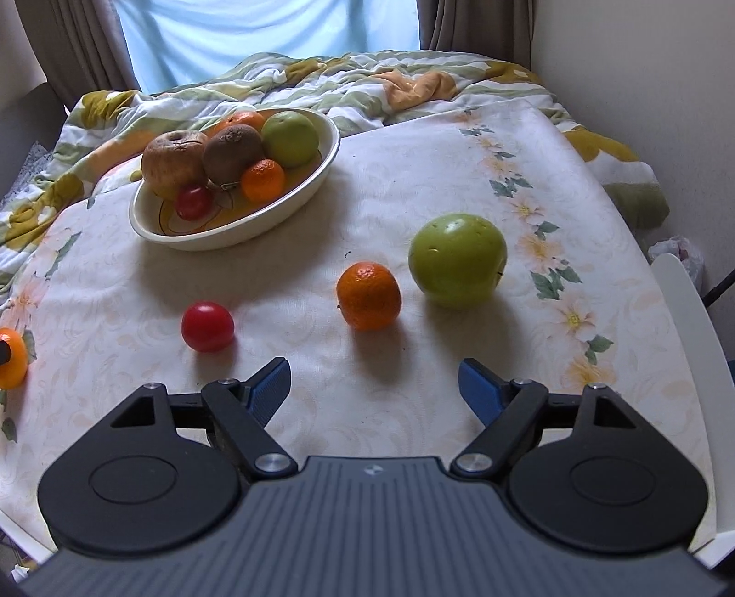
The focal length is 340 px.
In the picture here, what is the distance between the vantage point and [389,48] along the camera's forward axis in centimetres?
122.7

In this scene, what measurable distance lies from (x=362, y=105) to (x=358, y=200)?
502mm

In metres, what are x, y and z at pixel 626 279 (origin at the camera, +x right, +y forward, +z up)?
(0.170, 0.182, 0.002)

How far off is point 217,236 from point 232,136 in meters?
0.084

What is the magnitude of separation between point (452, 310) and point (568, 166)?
0.605ft

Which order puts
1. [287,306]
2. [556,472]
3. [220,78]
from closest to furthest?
[556,472]
[287,306]
[220,78]

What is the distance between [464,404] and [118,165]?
0.966 metres

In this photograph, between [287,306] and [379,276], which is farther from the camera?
[287,306]

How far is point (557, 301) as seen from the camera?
0.617 ft

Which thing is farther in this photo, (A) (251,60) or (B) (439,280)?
(A) (251,60)

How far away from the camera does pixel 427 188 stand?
0.851 feet

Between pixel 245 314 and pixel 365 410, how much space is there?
3.77 inches

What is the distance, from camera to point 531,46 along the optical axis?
0.955 metres

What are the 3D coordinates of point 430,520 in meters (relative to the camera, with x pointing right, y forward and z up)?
(0.009, 0.043, -0.036)

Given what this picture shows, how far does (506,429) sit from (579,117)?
1114 mm

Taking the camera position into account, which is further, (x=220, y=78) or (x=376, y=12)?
(x=376, y=12)

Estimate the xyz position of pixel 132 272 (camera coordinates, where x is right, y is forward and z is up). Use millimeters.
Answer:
(-200, 236, 8)

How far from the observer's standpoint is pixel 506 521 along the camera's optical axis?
40 millimetres

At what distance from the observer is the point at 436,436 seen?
0.151 m

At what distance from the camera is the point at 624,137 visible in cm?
64.0

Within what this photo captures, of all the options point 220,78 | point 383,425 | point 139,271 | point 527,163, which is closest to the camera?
point 383,425

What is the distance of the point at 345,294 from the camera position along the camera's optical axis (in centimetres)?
17.4

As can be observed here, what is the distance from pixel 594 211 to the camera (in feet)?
0.722
